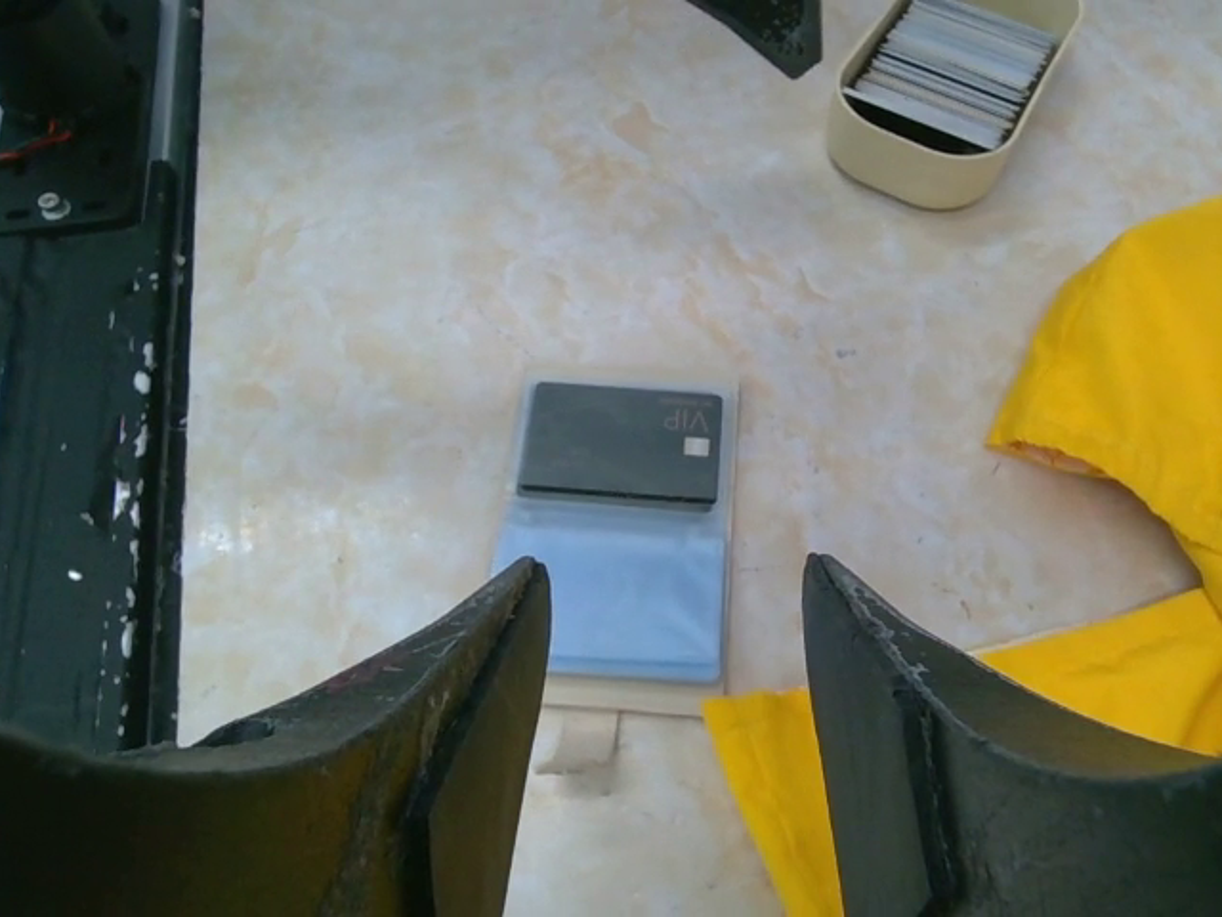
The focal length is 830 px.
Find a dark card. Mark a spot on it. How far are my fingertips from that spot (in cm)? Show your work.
Where the fingertips would meet: pixel (675, 578), depth ≈ 14.9 cm
Dark card: pixel (621, 444), depth ≈ 36.8 cm
Forward = object depth − fingertip depth = 36.8 − 14.9 = 21.9 cm
Right of the fingertips ≈ -3.0 cm
Down from the fingertips ≈ -2.9 cm
Distance = √(forward² + right² + down²) = √(21.9² + (-3.0)² + (-2.9)²) = 22.3 cm
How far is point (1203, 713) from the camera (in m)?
0.32
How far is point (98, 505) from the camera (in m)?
0.35
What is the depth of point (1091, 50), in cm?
53.1
